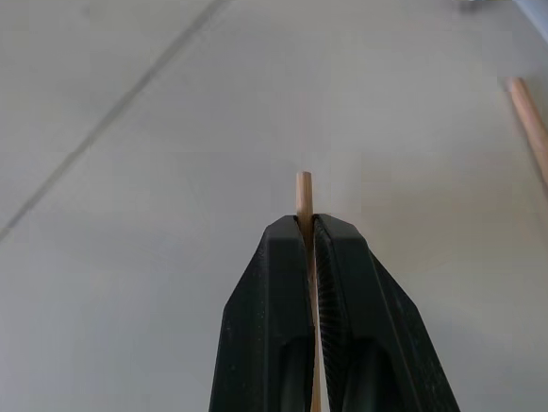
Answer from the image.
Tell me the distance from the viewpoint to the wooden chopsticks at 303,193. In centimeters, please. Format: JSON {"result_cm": 11.2}
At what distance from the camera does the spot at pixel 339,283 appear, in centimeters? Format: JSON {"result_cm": 6.8}
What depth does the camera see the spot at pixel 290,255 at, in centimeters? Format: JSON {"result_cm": 7.2}
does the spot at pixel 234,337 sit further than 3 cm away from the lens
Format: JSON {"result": true}
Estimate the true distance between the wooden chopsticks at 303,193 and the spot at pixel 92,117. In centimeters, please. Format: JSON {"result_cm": 8.5}
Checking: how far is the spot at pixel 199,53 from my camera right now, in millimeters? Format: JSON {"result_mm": 138}
